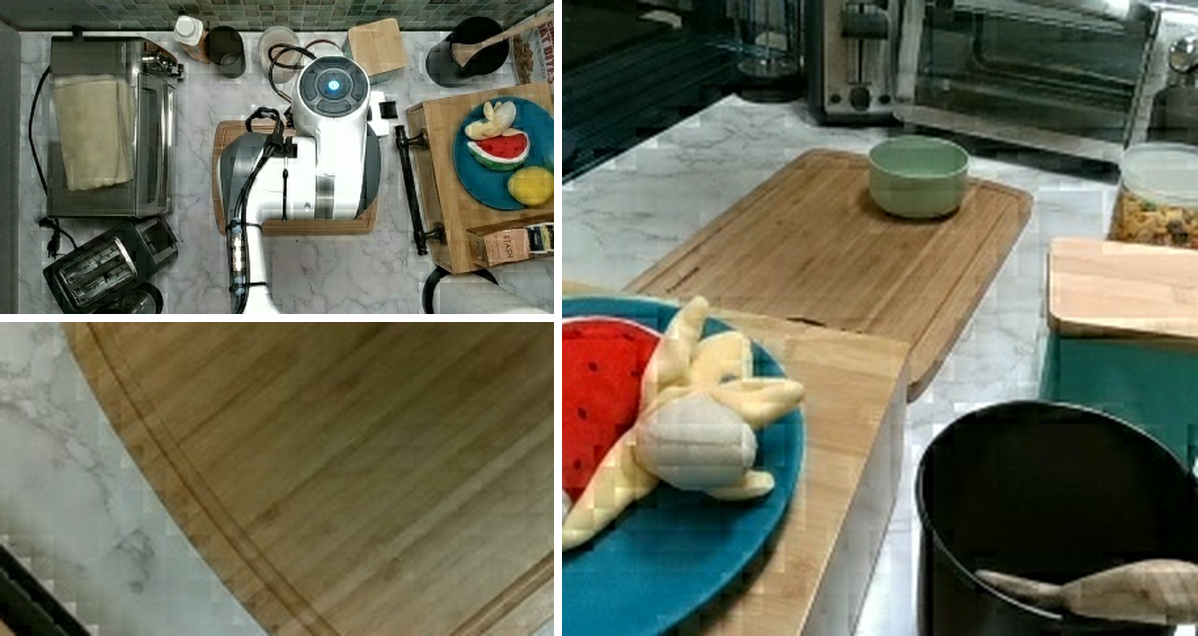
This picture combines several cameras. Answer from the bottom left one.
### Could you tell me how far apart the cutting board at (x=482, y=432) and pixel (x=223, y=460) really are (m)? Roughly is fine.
~0.13 m

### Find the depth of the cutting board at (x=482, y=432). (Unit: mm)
~421 mm

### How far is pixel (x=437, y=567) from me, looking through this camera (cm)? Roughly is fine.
~42 cm

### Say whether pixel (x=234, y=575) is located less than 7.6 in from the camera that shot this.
no

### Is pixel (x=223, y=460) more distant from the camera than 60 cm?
no

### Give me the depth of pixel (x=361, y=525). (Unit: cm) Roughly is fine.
~43 cm

